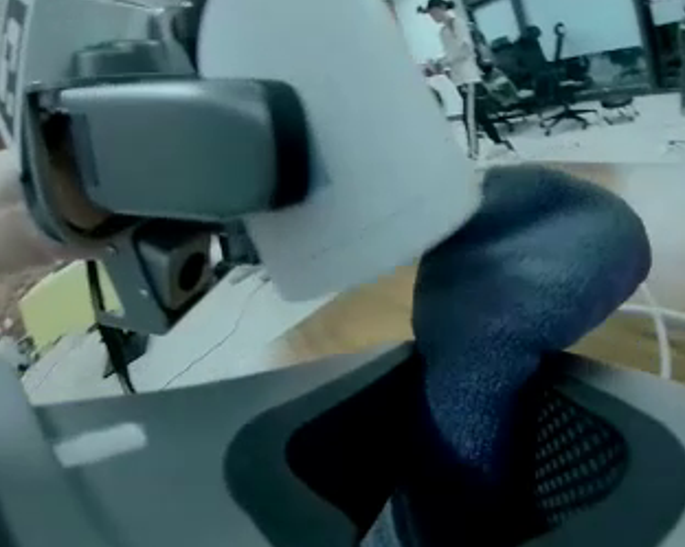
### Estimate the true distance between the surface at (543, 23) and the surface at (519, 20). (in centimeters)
38.0 centimeters

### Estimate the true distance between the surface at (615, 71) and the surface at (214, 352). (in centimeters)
481.0 centimeters

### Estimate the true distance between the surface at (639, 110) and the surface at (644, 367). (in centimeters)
355.2 centimeters

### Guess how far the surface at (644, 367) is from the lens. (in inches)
6.0 inches

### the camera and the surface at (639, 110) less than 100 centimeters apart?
no

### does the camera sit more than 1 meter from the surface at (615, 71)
yes

